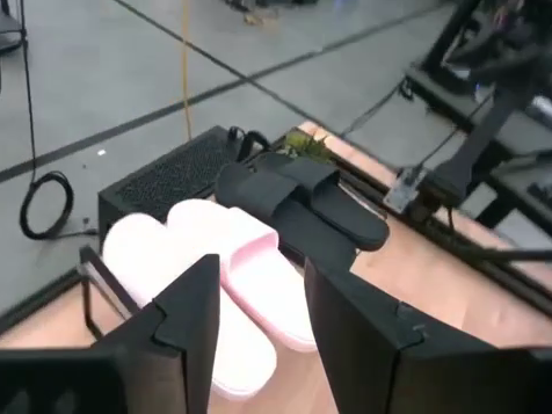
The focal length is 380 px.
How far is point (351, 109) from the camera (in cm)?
288.4
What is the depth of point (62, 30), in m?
2.795
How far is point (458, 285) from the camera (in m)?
0.770
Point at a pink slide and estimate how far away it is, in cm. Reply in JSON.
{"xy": [261, 280], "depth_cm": 44.7}
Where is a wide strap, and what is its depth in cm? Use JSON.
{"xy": [311, 172], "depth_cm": 57.9}
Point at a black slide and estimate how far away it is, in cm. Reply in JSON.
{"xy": [254, 191], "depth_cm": 52.4}
